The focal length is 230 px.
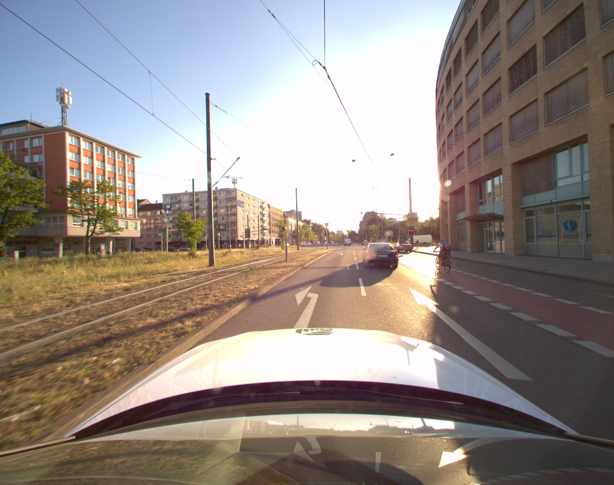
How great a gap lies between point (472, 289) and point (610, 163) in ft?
39.5

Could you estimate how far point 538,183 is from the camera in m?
15.7

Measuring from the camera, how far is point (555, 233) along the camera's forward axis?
14681 mm

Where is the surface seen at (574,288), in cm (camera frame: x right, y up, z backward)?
(815, -146, -711)

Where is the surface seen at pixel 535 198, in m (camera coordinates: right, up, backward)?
(15.63, 2.94, -15.98)

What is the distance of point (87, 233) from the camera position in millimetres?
39222

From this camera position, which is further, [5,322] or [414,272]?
[414,272]

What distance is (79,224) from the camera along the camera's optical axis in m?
41.6

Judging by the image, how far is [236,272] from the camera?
11.9m

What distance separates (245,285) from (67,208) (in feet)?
172

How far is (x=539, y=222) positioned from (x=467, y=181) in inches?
333

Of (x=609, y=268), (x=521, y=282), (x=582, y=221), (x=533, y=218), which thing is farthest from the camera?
(x=533, y=218)

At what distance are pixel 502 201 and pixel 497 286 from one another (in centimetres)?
1586

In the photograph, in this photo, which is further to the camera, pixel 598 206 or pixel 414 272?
pixel 598 206

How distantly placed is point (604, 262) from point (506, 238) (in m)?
7.07

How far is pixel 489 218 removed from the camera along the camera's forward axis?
2032 cm

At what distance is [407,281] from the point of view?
8525 mm

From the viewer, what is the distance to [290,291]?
7.05 m

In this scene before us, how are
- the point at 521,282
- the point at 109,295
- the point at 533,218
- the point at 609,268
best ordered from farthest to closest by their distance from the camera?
1. the point at 533,218
2. the point at 609,268
3. the point at 521,282
4. the point at 109,295

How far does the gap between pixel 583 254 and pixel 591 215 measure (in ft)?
8.13

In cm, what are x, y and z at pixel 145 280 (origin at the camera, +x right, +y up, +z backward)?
(-709, -166, -983)

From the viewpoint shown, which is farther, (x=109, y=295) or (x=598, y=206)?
(x=598, y=206)

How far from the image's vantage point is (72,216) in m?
37.8
